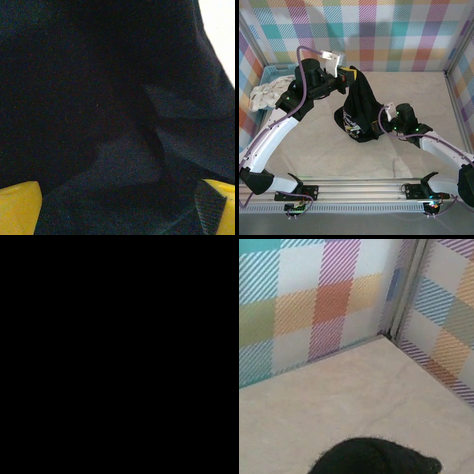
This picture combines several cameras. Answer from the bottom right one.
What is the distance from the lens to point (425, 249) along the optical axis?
81.1 cm

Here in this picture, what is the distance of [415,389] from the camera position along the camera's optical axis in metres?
0.795

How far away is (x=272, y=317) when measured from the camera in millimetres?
677

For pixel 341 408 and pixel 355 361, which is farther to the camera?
pixel 355 361

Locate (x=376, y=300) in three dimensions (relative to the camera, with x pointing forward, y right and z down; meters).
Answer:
(0.861, 0.046, -0.128)

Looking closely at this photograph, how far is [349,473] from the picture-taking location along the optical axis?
0.075 meters

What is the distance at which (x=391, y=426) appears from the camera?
70.1 centimetres

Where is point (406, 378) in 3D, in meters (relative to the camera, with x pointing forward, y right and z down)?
(0.817, 0.109, 0.047)

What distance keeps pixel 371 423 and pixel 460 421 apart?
0.187 metres

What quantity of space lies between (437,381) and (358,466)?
30.71 inches

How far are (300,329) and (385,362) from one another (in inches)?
8.29

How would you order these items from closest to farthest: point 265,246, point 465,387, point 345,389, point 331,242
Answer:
point 265,246
point 331,242
point 345,389
point 465,387

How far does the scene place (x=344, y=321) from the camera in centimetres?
82.6

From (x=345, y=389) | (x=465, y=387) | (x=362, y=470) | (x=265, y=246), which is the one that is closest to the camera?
(x=362, y=470)

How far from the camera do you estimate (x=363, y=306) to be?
0.841 meters

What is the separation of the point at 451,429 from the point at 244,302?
0.441 metres

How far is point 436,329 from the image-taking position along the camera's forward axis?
87.9cm

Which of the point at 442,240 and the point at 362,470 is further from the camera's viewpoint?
the point at 442,240

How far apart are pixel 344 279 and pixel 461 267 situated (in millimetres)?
248

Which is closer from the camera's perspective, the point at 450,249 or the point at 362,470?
the point at 362,470

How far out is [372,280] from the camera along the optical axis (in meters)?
0.807

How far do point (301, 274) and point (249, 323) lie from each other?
119 mm

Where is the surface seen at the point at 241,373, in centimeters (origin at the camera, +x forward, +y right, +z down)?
(70.5, -20.5, 3.0)
